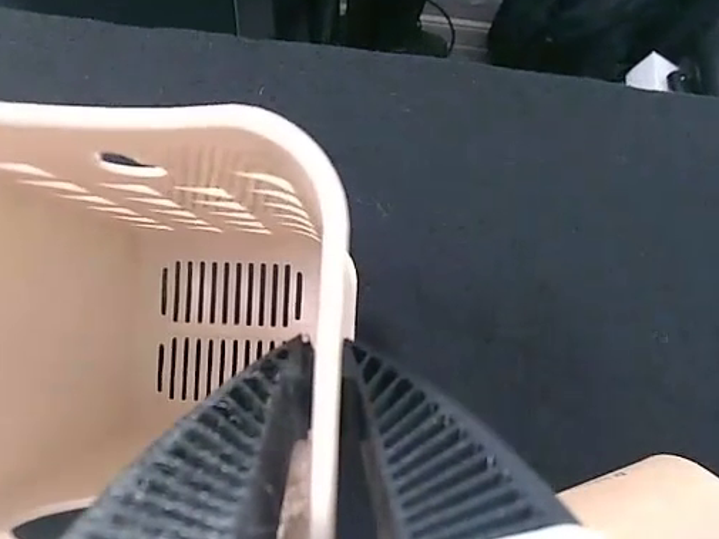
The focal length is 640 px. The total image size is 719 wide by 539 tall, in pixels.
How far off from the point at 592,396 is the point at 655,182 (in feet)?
0.38

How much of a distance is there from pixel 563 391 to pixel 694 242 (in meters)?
0.10

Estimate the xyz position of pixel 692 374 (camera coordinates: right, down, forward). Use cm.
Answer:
(13.2, 4.2, 25.5)

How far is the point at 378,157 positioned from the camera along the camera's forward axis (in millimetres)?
315

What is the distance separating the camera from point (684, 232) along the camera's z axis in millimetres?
290

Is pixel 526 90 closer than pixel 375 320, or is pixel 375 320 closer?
pixel 375 320

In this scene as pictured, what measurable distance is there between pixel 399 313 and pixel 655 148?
0.516 feet

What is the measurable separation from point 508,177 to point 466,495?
235 mm

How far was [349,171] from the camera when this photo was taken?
12.20 inches

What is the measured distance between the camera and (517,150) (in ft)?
1.04

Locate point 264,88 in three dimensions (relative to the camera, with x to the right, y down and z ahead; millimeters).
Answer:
(-50, -95, 340)

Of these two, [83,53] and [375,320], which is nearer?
[375,320]

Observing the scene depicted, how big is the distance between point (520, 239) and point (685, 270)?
72 mm

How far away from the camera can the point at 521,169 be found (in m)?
0.31

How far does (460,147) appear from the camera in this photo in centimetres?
31.7

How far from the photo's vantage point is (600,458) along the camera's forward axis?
9.38 inches

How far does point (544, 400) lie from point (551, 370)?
1.3cm

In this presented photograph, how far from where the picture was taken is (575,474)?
23.5 cm

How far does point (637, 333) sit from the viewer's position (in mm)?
265

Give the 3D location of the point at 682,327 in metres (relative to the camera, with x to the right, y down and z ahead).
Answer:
(0.133, 0.024, 0.266)

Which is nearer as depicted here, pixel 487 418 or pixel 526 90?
pixel 487 418
